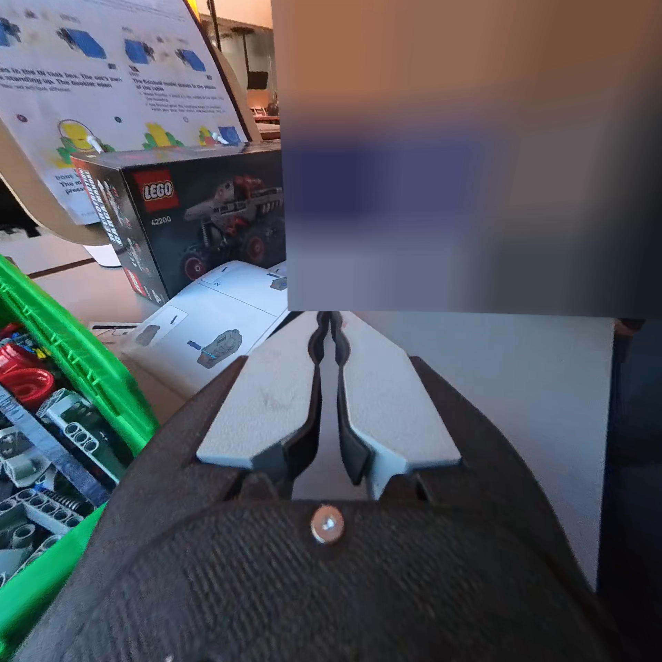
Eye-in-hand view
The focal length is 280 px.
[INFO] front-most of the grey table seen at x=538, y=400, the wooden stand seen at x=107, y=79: the grey table
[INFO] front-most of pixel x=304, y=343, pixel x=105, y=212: pixel x=304, y=343
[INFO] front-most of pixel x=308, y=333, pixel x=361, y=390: pixel x=361, y=390
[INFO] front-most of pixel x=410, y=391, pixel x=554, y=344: pixel x=410, y=391
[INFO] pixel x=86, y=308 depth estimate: 306 millimeters
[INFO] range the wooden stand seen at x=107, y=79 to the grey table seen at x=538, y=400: 554 millimeters
